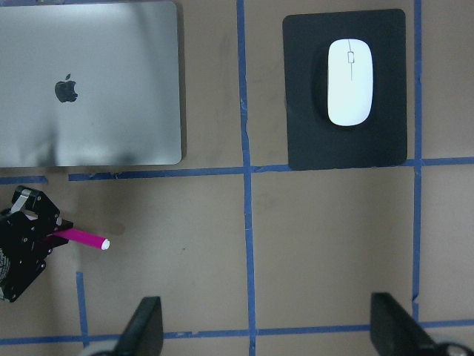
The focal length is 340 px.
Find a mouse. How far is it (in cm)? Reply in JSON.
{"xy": [349, 55], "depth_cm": 44.3}
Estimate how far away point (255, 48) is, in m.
0.463
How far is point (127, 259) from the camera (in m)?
0.494
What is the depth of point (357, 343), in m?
0.508
